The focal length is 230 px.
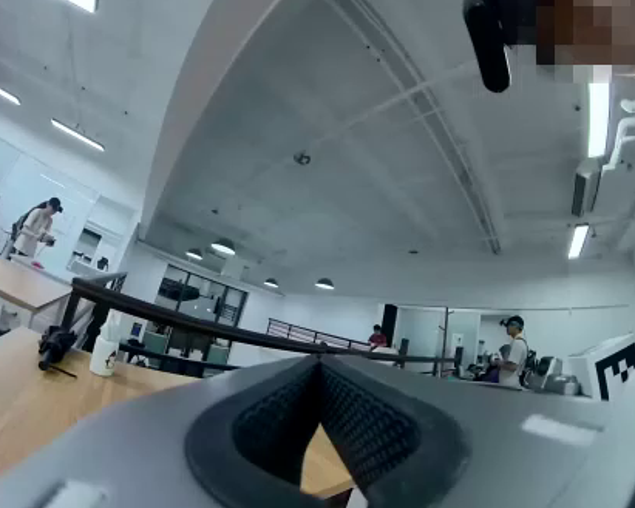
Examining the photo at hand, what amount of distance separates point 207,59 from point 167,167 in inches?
56.48

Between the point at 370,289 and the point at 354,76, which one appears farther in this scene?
the point at 370,289

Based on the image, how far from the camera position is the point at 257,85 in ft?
7.979

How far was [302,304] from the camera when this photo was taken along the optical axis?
285.44 inches

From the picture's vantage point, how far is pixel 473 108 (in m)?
1.963

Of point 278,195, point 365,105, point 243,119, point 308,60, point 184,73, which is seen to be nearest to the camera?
point 184,73

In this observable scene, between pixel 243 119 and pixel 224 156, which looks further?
pixel 224 156

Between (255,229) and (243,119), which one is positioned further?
(255,229)

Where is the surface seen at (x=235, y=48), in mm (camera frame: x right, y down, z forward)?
(-374, -926, 802)

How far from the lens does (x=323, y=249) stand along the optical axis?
6.762 m

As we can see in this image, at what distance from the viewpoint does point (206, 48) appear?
2.632 feet

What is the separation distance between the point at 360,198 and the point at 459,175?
1807 mm

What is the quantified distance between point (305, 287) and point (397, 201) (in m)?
4.365

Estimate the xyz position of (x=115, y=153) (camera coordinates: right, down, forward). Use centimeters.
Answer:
(-459.9, -221.2, 401.5)

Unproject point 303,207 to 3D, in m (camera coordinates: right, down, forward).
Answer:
(-0.304, -1.009, 4.983)

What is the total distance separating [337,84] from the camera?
2.245 meters

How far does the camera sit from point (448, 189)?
336.6 cm

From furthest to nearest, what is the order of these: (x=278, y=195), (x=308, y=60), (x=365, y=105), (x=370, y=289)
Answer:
(x=370, y=289) → (x=278, y=195) → (x=365, y=105) → (x=308, y=60)

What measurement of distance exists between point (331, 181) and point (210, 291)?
16.544 ft

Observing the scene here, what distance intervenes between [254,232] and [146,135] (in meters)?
3.812

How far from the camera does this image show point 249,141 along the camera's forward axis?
340.4 centimetres

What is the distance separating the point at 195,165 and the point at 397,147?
3824 millimetres

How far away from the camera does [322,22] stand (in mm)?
1610
